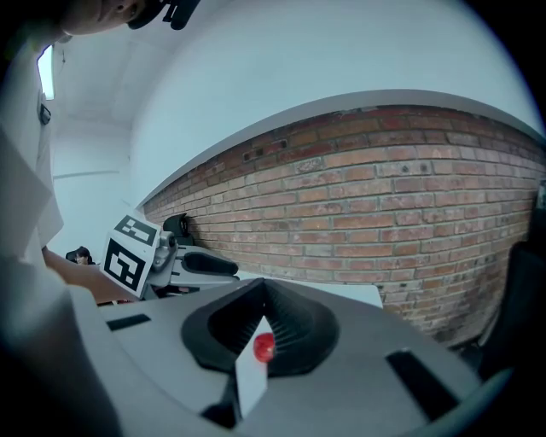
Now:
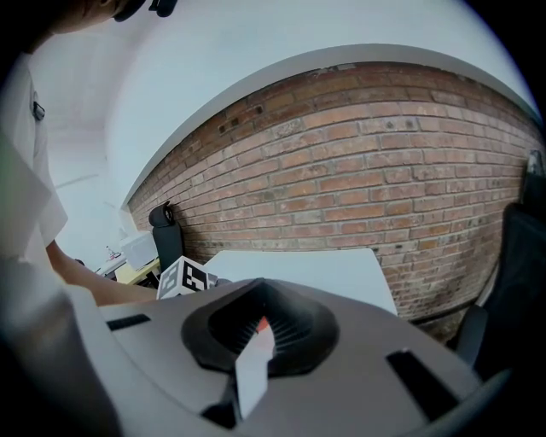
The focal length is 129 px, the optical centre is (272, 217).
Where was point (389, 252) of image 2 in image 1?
[393, 290]
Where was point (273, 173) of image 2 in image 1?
[290, 205]
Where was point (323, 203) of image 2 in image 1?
[335, 239]
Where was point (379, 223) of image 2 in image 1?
[386, 262]
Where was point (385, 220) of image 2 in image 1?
[392, 260]
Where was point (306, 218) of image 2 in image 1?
[317, 251]
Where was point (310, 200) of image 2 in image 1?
[323, 235]
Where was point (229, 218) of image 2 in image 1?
[242, 240]
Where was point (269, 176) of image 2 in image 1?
[286, 207]
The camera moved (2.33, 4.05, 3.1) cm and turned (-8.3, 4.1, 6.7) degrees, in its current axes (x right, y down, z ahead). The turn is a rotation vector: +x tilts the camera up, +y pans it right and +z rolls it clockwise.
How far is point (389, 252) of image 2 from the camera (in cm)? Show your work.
In image 1: (393, 290)
Lens distortion: too large to triangulate
Estimated depth ~ 40.9 cm
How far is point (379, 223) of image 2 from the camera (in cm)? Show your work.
In image 1: (386, 262)
Lens distortion: too large to triangulate
Estimated depth ~ 39.6 cm
